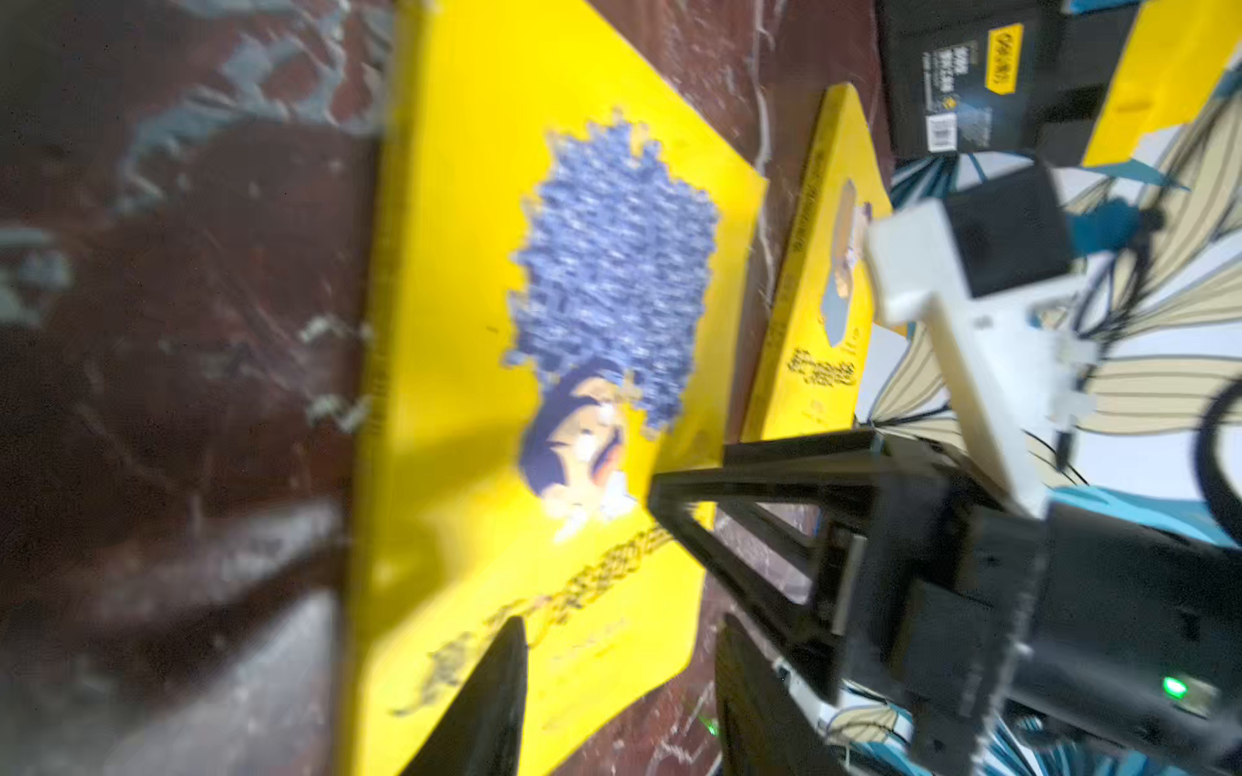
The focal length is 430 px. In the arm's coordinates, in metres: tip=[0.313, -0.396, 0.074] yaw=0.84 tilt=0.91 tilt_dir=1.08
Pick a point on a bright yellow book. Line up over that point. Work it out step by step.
Bright yellow book: pixel (571, 203)
Going straight down, the gripper lands at: (510, 559)
Gap right in the picture ≈ 0.028 m
Gap up in the picture ≈ 0.087 m
Picture right, in the arm's axes = (cos(yaw), sin(yaw)) = (cos(0.84), sin(0.84)) = (0.667, 0.745)
Picture up, in the arm's axes = (-sin(yaw), cos(yaw)) = (-0.745, 0.667)
Move = gap right × picture right + gap up × picture up = 0.028 × (0.667, 0.745) + 0.087 × (-0.745, 0.667) = (-0.046, 0.079) m
Goal = tip + move = (0.313, -0.396) + (-0.046, 0.079) = (0.267, -0.317) m
Distance to move = √((-0.046)² + 0.079²) = 0.091 m
Lined up before the move (within 0.02 m)? 0.091 ≥ 0.02, so no
